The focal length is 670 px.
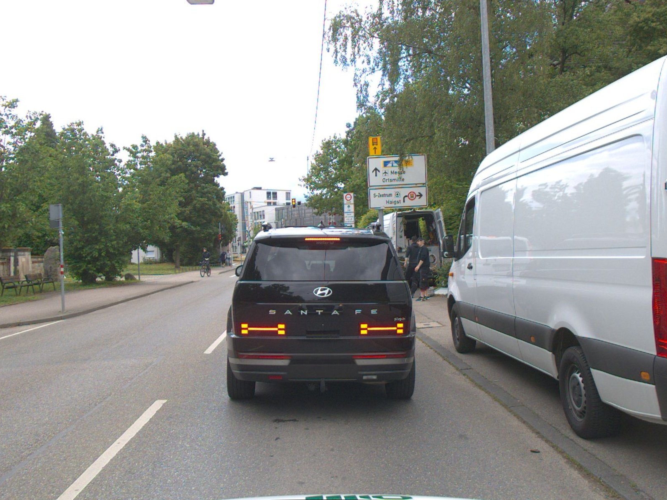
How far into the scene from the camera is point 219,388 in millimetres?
7425

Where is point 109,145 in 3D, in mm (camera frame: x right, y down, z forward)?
(-10769, -4782, 32135)

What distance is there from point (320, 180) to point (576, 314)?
6075 centimetres

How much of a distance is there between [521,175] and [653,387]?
3.00 m

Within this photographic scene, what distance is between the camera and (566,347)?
5.91 m

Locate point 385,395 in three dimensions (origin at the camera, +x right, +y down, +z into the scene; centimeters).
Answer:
(50, 132, 644)

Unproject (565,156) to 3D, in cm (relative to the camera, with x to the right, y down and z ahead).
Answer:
(196, -75, 571)

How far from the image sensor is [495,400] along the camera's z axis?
6.82 m

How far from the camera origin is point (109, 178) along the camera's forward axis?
32.2m

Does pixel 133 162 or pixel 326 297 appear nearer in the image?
pixel 326 297

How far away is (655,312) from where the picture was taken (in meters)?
4.21

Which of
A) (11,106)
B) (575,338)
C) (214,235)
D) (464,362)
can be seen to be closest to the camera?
(575,338)

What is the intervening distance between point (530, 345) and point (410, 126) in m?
16.5

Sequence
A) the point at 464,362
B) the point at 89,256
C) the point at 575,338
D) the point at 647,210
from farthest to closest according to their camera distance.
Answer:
the point at 89,256
the point at 464,362
the point at 575,338
the point at 647,210

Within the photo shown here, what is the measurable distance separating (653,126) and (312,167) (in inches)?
2305

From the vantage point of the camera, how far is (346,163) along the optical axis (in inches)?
2415

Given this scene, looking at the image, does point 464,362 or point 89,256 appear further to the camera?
point 89,256

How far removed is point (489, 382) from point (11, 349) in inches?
336

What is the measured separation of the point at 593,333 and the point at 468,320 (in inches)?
161

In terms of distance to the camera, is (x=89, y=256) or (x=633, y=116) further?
(x=89, y=256)

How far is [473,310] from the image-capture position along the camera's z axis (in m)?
8.78

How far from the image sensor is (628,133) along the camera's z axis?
14.9 feet

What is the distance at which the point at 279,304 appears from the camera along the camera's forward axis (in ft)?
19.7
